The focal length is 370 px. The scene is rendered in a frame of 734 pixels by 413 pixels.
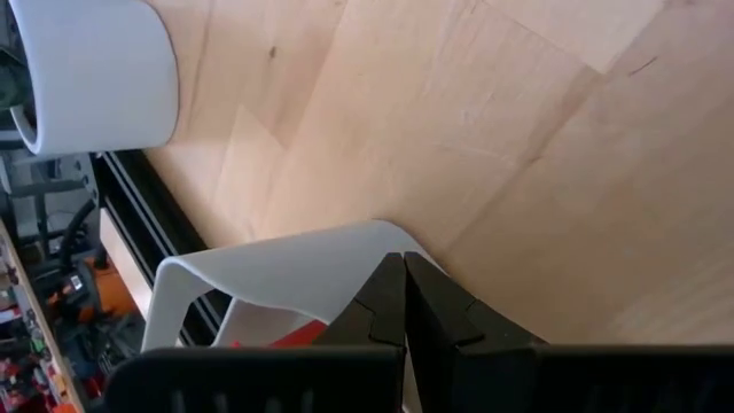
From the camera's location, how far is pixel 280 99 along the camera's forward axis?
0.562ft

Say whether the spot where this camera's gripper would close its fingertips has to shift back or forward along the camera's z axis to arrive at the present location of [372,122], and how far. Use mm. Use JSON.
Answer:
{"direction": "forward", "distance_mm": 32}

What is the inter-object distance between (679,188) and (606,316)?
4.0 centimetres

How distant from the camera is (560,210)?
106 millimetres

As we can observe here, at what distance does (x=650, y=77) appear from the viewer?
0.286 ft

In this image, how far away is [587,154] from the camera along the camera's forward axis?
99 mm

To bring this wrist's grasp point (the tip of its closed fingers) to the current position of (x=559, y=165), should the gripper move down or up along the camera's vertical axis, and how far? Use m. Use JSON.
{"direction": "up", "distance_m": 0.032}

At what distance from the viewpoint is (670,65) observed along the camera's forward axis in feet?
0.278

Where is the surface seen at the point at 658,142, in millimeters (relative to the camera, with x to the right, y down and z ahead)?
(70, -16, 89)

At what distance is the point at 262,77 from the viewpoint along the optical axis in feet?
0.578

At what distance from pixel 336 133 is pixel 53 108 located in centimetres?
16.2

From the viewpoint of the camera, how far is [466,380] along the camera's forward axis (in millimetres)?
56

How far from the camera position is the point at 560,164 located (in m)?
0.104

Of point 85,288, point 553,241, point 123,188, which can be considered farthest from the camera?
point 85,288

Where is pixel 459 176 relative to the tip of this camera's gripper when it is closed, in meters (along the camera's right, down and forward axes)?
(0.020, -0.031, 0.015)

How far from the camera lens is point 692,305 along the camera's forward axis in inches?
3.62

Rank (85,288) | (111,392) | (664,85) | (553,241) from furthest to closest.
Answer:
1. (85,288)
2. (553,241)
3. (664,85)
4. (111,392)

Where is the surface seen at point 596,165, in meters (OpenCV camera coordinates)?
(0.061, -0.012, 0.098)

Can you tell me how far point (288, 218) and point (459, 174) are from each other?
0.315 feet

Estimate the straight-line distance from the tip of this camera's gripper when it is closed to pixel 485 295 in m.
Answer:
0.037

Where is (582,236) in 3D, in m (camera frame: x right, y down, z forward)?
(0.060, 0.007, 0.104)

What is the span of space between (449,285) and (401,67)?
8.1 cm

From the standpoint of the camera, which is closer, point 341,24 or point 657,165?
point 657,165

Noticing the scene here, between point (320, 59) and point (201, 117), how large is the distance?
10.5 cm

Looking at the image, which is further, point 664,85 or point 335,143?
point 335,143

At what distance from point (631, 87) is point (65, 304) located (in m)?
3.325

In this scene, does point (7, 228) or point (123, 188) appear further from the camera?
point (7, 228)
